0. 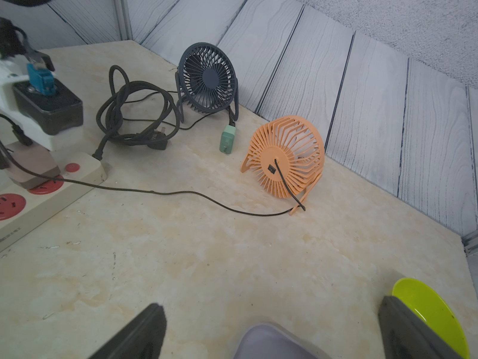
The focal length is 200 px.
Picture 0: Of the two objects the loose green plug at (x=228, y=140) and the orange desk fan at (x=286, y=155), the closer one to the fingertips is the orange desk fan.
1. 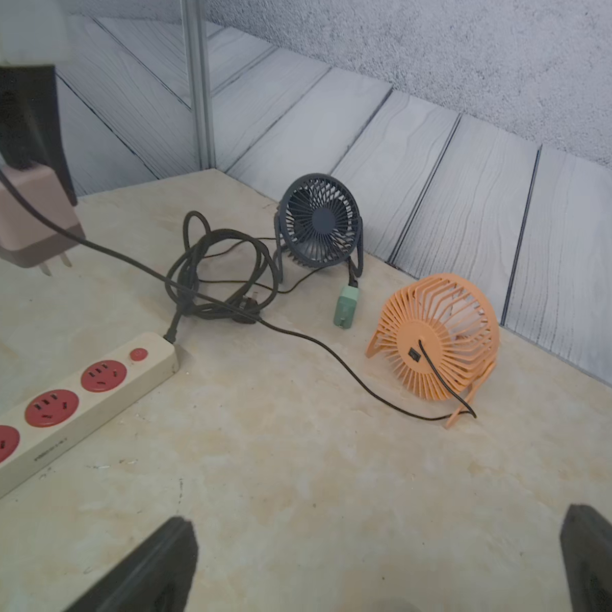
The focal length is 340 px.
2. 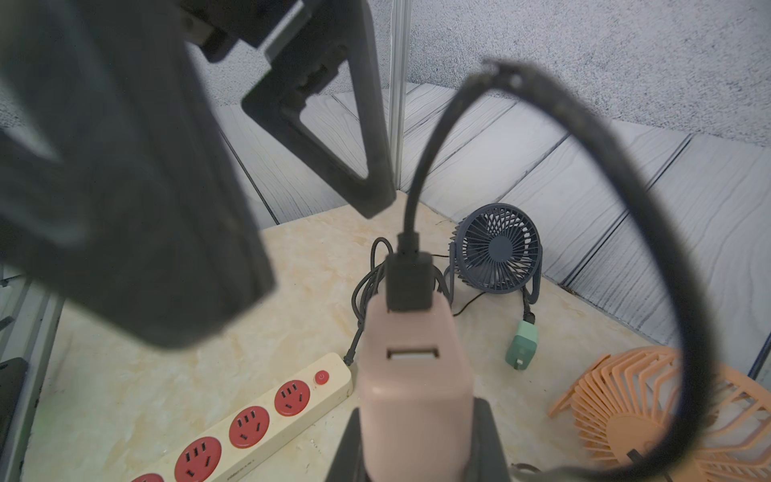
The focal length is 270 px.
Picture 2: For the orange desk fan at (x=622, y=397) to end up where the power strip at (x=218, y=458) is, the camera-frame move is 14.0 inches left, 2.2 inches down and 0.4 inches forward.
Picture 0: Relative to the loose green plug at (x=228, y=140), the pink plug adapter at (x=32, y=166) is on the left in the image.
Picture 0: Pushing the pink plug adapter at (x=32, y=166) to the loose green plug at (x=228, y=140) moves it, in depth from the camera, farther
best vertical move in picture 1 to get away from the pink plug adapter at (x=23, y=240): down
